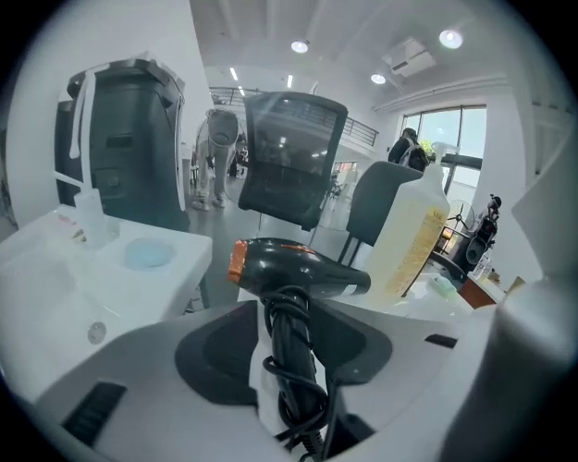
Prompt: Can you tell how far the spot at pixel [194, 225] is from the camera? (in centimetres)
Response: 130.1 centimetres

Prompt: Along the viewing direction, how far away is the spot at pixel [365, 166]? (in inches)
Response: 230.0 inches

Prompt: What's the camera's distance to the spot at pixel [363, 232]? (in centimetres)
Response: 68.8 centimetres

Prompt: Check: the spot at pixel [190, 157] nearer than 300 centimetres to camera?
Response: yes

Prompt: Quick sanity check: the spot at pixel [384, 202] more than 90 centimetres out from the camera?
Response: no

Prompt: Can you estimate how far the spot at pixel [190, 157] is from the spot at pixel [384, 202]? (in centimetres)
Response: 253.8 centimetres

